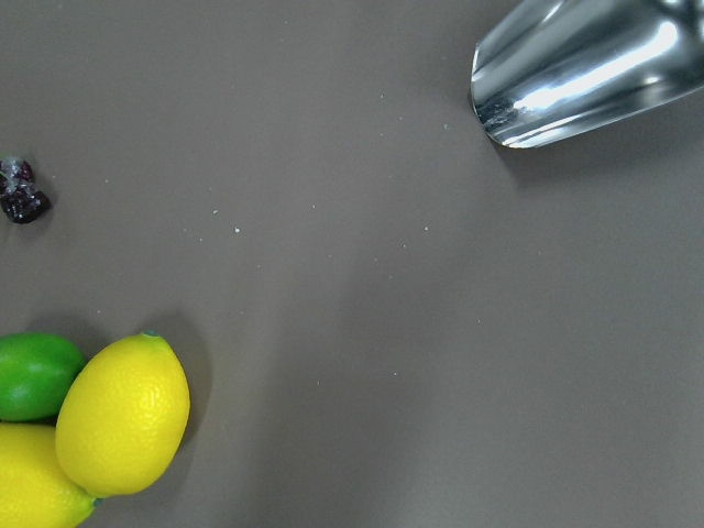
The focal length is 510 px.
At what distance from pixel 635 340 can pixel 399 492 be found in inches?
6.18

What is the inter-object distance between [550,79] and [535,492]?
22.7 centimetres

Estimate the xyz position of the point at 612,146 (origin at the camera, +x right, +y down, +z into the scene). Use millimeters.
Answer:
(147, -66, 289)

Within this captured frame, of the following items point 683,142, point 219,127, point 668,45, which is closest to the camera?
point 668,45

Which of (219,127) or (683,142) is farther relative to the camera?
(219,127)

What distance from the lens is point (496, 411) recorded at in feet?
0.945

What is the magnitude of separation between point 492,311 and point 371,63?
0.561ft

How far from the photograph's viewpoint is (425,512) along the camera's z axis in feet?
0.950

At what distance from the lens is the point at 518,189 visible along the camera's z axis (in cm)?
29.8

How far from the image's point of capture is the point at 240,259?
324 millimetres

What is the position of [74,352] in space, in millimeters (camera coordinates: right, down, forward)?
(-171, 55, 311)

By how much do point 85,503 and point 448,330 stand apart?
231mm

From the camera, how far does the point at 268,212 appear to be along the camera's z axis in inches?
12.73

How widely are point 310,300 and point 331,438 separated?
0.083 meters

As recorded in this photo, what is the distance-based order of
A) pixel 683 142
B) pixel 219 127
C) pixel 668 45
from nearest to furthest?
pixel 668 45
pixel 683 142
pixel 219 127

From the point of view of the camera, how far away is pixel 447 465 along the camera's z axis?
0.290 meters

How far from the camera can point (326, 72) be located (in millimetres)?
325

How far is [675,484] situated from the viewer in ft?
0.880

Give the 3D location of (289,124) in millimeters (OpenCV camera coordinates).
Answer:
(-41, -88, 326)

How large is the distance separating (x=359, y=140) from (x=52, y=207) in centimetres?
21.8

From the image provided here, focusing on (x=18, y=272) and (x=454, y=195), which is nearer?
(x=454, y=195)

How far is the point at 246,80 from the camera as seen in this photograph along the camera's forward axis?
335 millimetres

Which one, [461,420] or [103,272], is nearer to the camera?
[461,420]
